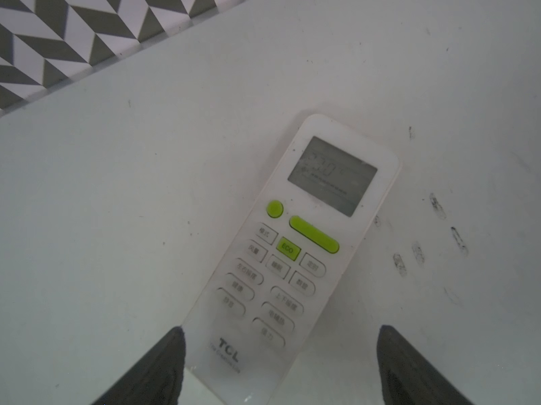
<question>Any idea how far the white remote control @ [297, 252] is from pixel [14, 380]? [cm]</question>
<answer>19.9 cm</answer>
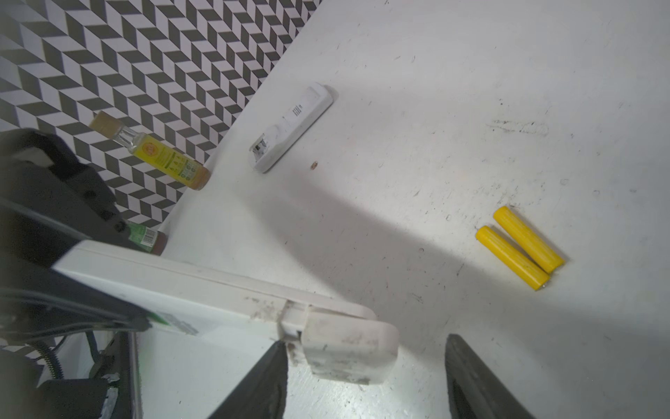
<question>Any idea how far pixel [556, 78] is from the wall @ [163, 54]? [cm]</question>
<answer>62.0 cm</answer>
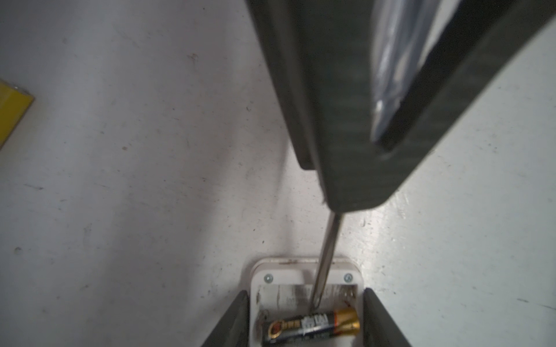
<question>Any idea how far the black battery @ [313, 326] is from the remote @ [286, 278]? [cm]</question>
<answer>2.2 cm</answer>
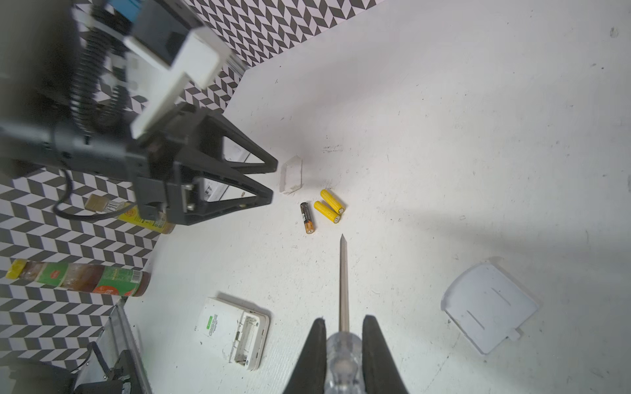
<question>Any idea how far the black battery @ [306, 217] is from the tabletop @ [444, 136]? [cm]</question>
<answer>17.9 cm</answer>
